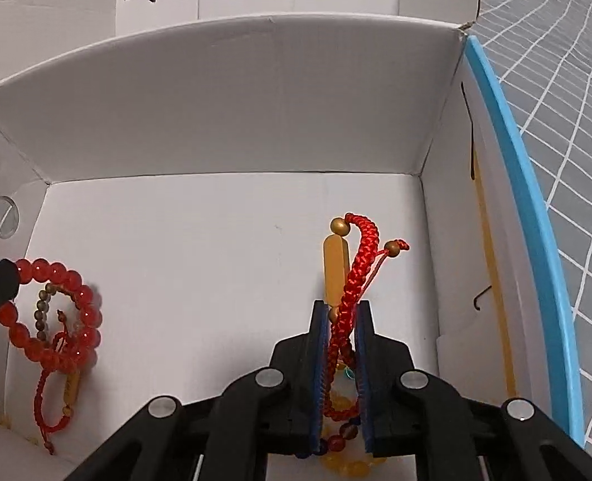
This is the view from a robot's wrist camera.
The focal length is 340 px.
- camera to the box at 223,100 distance pls
- 179 millimetres
- Estimate depth: the point at 269,271.
- 207 millimetres
- What is the distance between the box at 223,100 and the point at 280,43, measured point to point?
- 50 millimetres
- How much distance separates the camera from the point at 520,69?
- 312 millimetres
- Give the 3D distance separating the point at 324,353 and the point at 269,271.
- 121 millimetres
